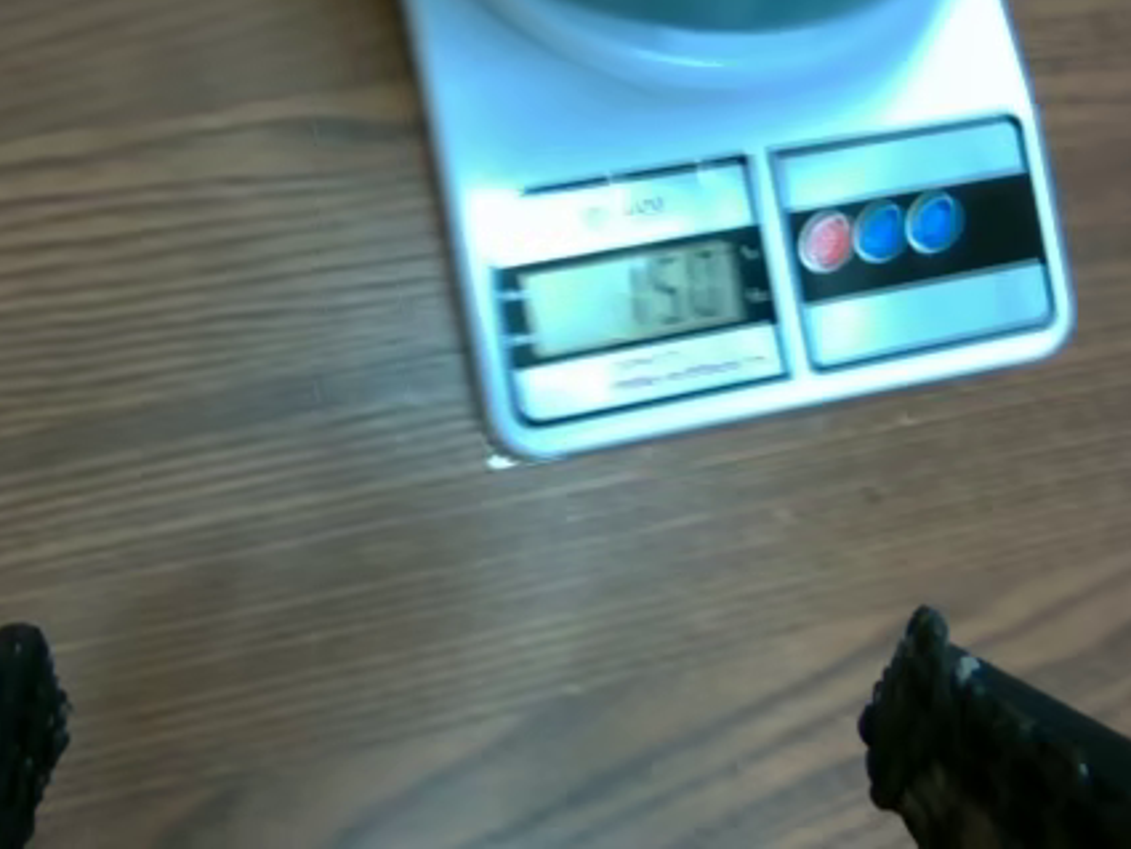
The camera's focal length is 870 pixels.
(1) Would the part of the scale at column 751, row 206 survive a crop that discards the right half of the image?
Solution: No
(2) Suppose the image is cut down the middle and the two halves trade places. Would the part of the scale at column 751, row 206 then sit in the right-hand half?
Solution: No
